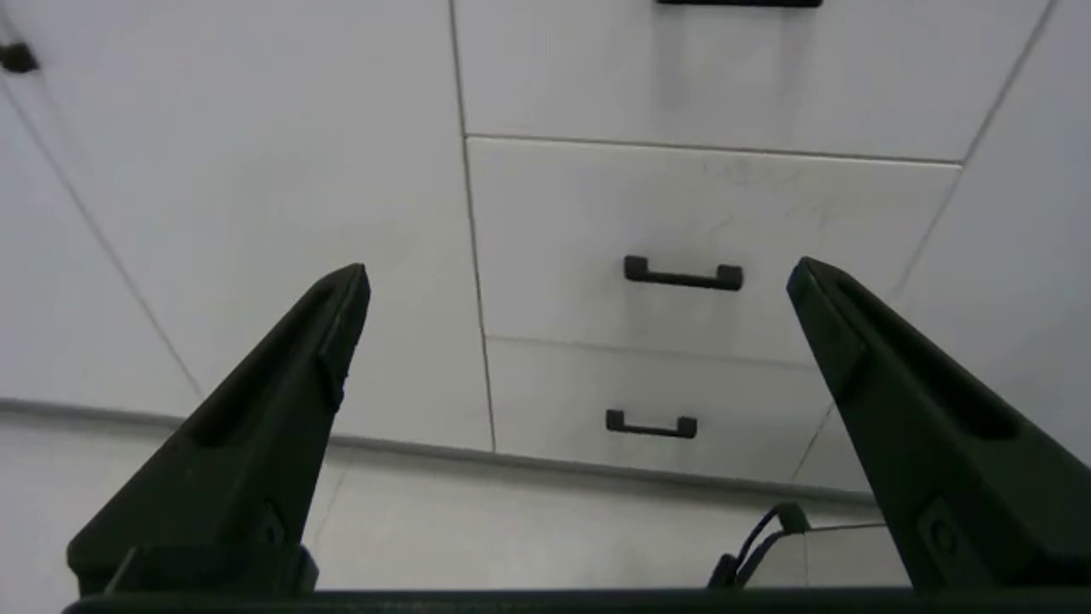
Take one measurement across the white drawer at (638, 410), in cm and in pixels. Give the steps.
True size ≈ 35.5 cm
Edges: (493, 396), (815, 428)
Size in the image = √((815 - 493)² + (428 - 396)²) = 324 px
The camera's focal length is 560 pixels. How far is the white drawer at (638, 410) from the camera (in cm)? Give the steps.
Depth = focal length × true size / size in the image = 560 × 35.5 / 324 = 61.4 cm
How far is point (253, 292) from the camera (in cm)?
56.3
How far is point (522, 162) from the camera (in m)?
0.440
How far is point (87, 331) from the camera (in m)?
0.637
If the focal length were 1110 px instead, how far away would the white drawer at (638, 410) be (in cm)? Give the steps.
Depth = focal length × true size / size in the image = 1110 × 35.5 / 324 = 121.6 cm
